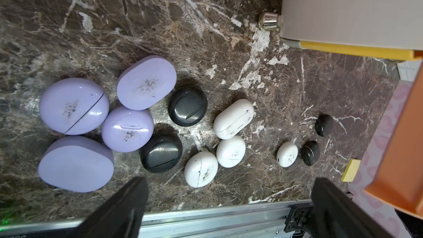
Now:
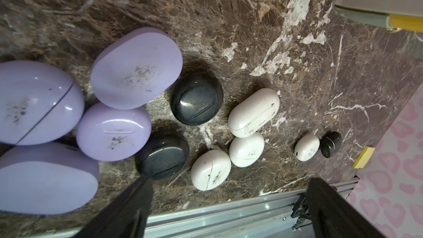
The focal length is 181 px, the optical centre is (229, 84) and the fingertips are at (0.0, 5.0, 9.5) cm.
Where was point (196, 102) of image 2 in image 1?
[186, 107]
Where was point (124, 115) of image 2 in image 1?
[135, 115]
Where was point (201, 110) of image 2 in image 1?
[190, 113]
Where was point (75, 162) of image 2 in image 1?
[100, 150]
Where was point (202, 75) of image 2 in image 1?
[191, 87]
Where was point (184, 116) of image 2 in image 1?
[178, 118]
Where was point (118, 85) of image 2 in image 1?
[134, 92]
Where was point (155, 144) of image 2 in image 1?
[156, 141]
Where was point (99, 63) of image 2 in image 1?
[123, 77]
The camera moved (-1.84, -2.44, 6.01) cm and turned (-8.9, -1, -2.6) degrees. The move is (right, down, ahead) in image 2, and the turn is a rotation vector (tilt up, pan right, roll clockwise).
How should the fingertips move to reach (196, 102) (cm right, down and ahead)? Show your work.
In image 1: (186, 107)
Lens distortion: small
With the camera's turn undone = (186, 107) rotated by (8.9, 1, 2.6) degrees = (189, 77)
Parallax in y = 77 - 102 = -25 px
Pixels from centre = 77 - 84 = -7 px
Depth = (focal length * move down - pixels from centre * move ahead) / parallax = (181 * (-2.44) - (-7) * 6.01) / (-25) = (-441.64 - (-42.07)) / (-25) = -399.57 / (-25) = 16.0 cm
Right of the camera = (x - centre x) * depth / focal length = (196 - 229) * 16.0 / 181 = -2.9 cm
Down from the camera = (y - centre y) * depth / focal length = (102 - 84) * 16.0 / 181 = 1.6 cm
From the fingertips = (right, down, depth) - fingertips = (-2.9, 1.6, 16.0) - (0.0, 5.0, 9.5) = (-2.9, -3.4, 6.5) cm
Between the fingers? no
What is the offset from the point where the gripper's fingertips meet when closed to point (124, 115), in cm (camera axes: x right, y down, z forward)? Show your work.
In image 1: (135, 115)
Lens distortion: small
With the camera's turn undone = (135, 115) rotated by (8.9, 1, 2.6) degrees = (139, 82)
Parallax in y = 82 - 115 = -33 px
Pixels from centre = 82 - 84 = -2 px
Depth = (focal length * move down - pixels from centre * move ahead) / parallax = (181 * (-2.44) - (-2) * 6.01) / (-33) = (-441.64 - (-12.02)) / (-33) = -429.62 / (-33) = 13.0 cm
Right of the camera = (x - centre x) * depth / focal length = (124 - 229) * 13.0 / 181 = -7.5 cm
Down from the camera = (y - centre y) * depth / focal length = (115 - 84) * 13.0 / 181 = 2.2 cm
From the fingertips = (right, down, depth) - fingertips = (-7.5, 2.2, 13.0) - (0.0, 5.0, 9.5) = (-7.5, -2.8, 3.5) cm
Between the fingers? no
